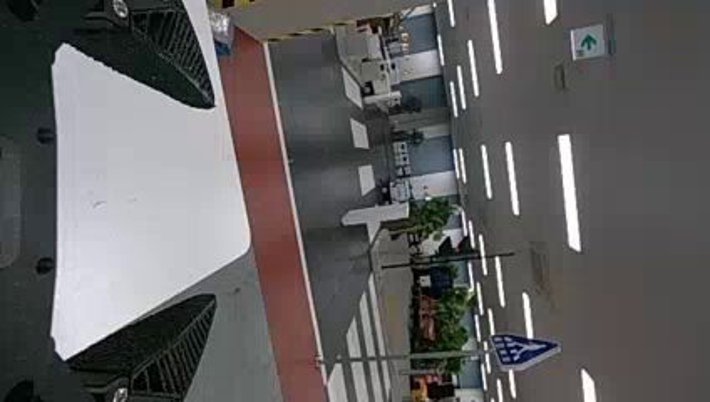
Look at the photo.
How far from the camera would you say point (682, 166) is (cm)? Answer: 217.7 centimeters.
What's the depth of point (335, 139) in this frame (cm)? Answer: 525.6 centimeters.
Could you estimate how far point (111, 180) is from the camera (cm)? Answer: 40.8 centimeters.
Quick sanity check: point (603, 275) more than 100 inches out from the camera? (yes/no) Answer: Yes.
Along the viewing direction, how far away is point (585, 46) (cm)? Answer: 272.2 centimeters.
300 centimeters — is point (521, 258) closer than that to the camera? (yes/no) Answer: No.
